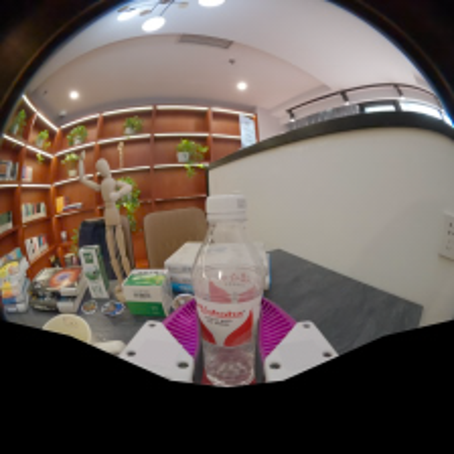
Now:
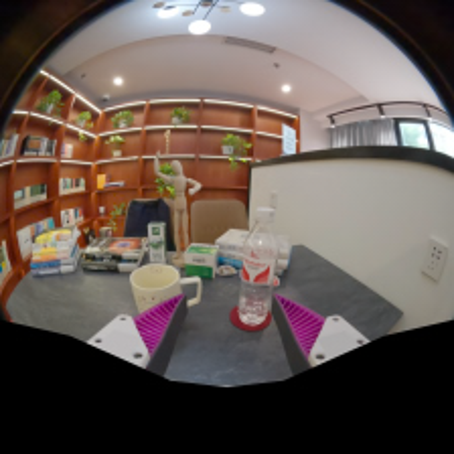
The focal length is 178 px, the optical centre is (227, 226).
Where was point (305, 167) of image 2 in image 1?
[270, 156]
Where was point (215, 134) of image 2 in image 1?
[170, 142]
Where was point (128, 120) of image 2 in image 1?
[82, 136]
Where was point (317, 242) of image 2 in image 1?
[298, 243]
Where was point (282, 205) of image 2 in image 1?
[248, 206]
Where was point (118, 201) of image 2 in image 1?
[77, 224]
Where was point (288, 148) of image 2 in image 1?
[248, 141]
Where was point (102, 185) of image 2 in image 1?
[61, 208]
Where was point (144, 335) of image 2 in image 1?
on the gripper
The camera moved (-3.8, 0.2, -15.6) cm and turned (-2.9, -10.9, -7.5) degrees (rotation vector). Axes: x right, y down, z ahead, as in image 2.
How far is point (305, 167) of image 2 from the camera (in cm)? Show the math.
In image 1: (270, 156)
Lens distortion: too large to triangulate
Estimated depth ≈ 73.2 cm
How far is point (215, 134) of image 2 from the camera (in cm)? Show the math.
In image 1: (170, 142)
Lens distortion: too large to triangulate
Estimated depth ≈ 235.0 cm
